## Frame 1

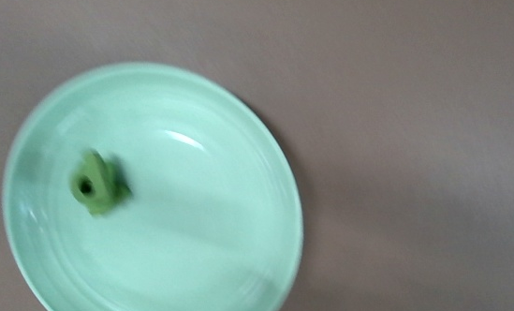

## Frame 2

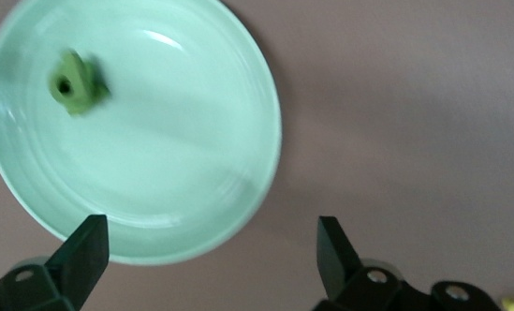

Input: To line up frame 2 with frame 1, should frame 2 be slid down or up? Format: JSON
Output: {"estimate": "down"}
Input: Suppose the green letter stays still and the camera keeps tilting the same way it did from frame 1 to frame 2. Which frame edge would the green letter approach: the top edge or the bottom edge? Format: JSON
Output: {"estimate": "the top edge"}
